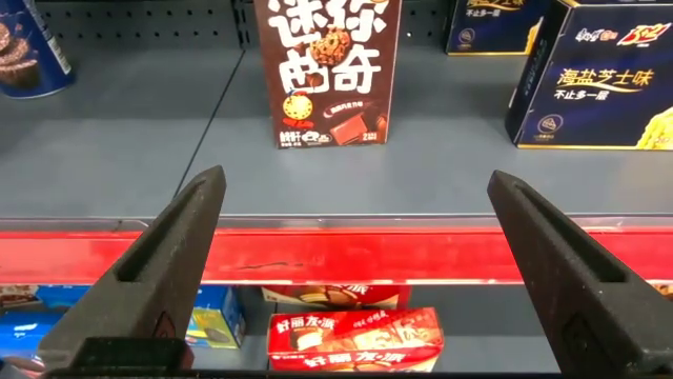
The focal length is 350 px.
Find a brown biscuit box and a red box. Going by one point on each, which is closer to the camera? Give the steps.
Brown biscuit box: at (328, 38), depth ≈ 22.5 cm
Red box: at (382, 340), depth ≈ 47.7 cm
Compare the depths: 22.5 < 47.7
Closer to the camera: brown biscuit box
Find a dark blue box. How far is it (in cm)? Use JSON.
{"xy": [592, 103], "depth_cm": 24.9}
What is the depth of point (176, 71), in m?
0.39
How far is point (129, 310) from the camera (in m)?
0.07
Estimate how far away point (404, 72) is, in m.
0.38
